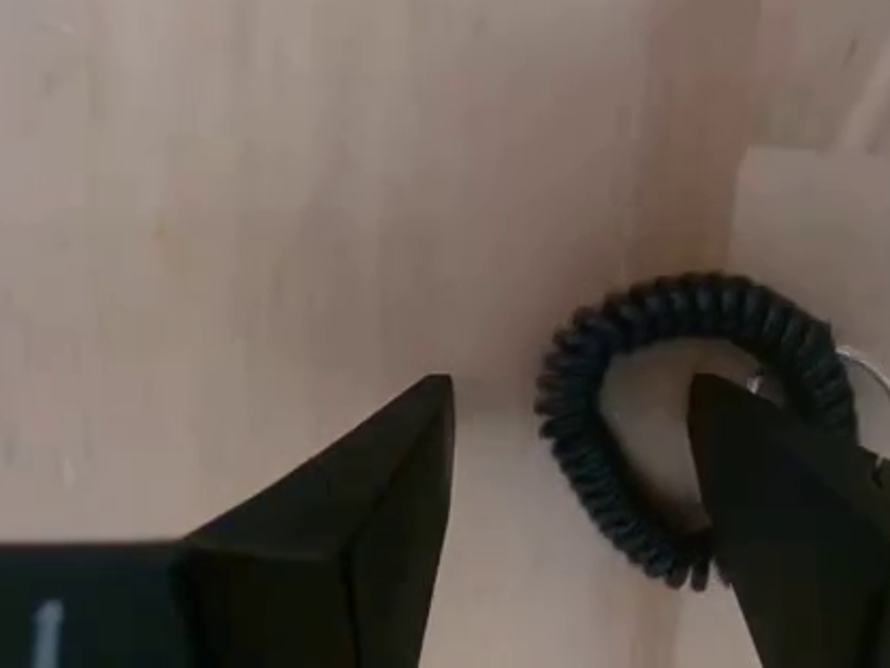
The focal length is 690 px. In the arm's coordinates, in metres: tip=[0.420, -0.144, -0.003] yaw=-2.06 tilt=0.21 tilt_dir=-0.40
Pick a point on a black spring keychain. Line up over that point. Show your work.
Black spring keychain: at (713, 306)
Spot straight below the gripper: (577, 410)
Gap right in the image ≈ 0.019 m
Gap up in the image ≈ 0.017 m
Image right, in the arm's axes = (cos(yaw), sin(yaw)) = (cos(-2.06), sin(-2.06)) = (-0.470, -0.883)
Image up, in the arm's axes = (-sin(yaw), cos(yaw)) = (0.883, -0.470)
Move = gap right · image right + gap up · image up = 0.019 · (-0.470, -0.883) + 0.017 · (0.883, -0.470) = (0.006, -0.025) m
Target = tip + move = (0.420, -0.144) + (0.006, -0.025) = (0.426, -0.169) m
Length of the move = √(0.006² + (-0.025)²) = 0.026 m
Already lined up (within 0.02 m)? 0.026 ≥ 0.02, so no
